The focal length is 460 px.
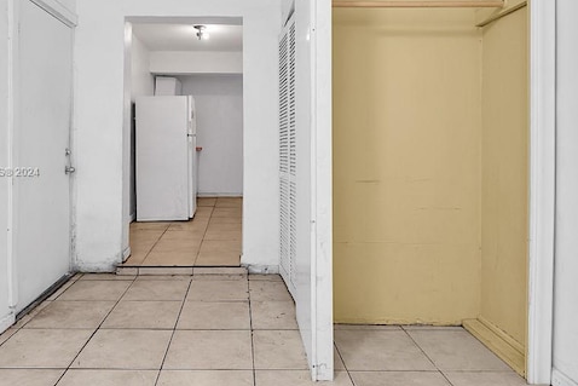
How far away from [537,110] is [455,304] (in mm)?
1244

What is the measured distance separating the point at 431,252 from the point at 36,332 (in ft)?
7.48

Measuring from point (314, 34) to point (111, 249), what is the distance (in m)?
2.64

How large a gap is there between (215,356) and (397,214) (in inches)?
49.7

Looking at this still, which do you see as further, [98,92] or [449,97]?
[98,92]

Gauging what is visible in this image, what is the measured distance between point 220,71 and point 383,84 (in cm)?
536

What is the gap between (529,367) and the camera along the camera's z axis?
2.09 m

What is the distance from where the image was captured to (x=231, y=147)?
872 cm

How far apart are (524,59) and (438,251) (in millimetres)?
1116

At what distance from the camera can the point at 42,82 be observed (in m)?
3.07

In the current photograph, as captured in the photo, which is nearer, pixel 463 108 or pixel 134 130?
pixel 463 108

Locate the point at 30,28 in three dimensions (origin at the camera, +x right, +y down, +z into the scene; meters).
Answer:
(-1.67, -1.06, 2.87)

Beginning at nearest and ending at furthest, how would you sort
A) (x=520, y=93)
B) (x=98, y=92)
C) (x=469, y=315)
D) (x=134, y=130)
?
1. (x=520, y=93)
2. (x=469, y=315)
3. (x=98, y=92)
4. (x=134, y=130)

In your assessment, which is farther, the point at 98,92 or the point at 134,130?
the point at 134,130

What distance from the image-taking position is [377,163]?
8.76 ft

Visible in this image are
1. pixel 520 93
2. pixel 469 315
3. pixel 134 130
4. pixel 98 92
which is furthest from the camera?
pixel 134 130

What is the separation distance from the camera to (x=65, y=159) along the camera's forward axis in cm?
353

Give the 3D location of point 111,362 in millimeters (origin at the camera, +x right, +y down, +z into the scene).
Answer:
(-852, 810, 2213)

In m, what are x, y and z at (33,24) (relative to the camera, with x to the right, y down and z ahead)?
(-1.68, -1.10, 2.90)

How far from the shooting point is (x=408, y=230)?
2.71m

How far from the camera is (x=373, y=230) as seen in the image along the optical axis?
2701 mm

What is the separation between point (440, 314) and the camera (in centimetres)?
275

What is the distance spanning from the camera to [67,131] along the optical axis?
3.56 metres
